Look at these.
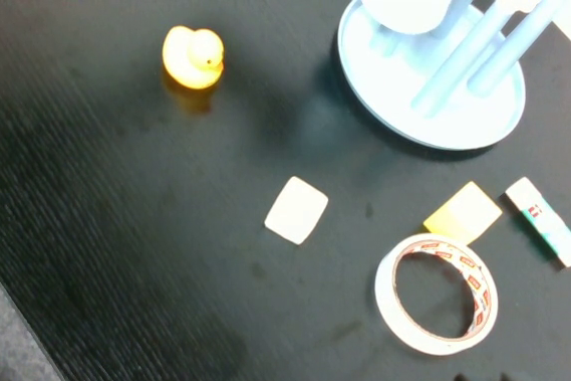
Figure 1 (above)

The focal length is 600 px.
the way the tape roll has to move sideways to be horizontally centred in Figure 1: left.
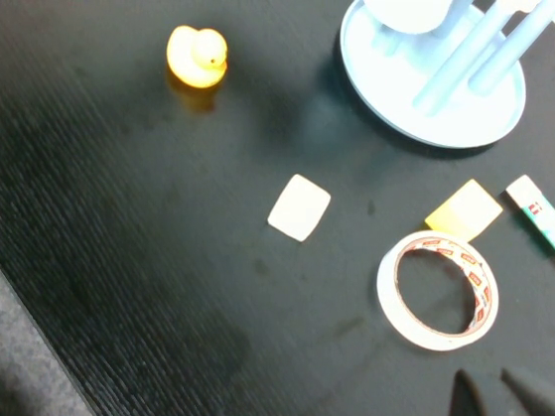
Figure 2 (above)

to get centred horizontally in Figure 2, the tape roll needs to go left.
